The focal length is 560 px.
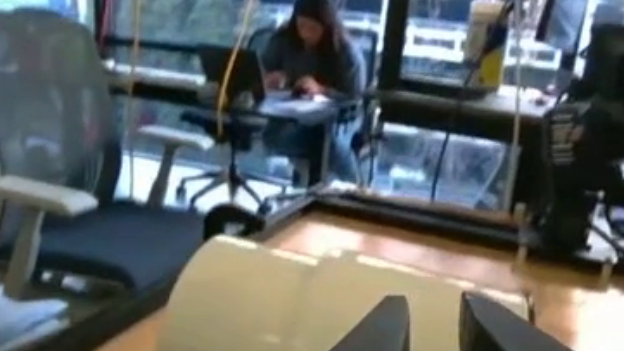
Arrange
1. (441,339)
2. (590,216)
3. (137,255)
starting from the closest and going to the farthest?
(441,339), (590,216), (137,255)

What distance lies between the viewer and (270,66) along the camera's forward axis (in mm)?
2783

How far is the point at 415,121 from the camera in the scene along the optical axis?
114.4 centimetres

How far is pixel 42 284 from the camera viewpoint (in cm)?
138.5

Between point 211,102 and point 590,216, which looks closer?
point 590,216

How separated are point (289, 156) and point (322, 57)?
22.51 inches

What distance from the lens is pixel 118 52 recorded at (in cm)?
362.1

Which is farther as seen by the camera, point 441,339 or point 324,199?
point 324,199

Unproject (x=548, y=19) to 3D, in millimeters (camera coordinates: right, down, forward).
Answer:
(513, -337, 1192)

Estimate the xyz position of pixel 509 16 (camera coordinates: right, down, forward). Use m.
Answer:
(0.484, -0.389, 1.360)

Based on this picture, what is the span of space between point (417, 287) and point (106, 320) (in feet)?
1.12

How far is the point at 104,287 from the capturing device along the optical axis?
139.4cm

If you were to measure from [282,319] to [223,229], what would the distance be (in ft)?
1.63

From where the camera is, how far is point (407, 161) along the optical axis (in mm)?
2530

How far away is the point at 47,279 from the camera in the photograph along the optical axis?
1.42 m

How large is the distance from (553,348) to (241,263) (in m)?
0.18

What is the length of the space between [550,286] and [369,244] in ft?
0.75

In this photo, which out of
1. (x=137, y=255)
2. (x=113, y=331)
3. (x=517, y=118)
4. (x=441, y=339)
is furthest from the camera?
(x=137, y=255)

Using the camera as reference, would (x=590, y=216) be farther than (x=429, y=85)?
No

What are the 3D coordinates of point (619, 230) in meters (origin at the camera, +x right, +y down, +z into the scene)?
(0.425, 0.075, 0.730)

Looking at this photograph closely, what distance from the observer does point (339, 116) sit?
240.8 cm

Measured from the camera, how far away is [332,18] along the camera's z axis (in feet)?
8.93

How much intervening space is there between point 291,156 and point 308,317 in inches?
88.63
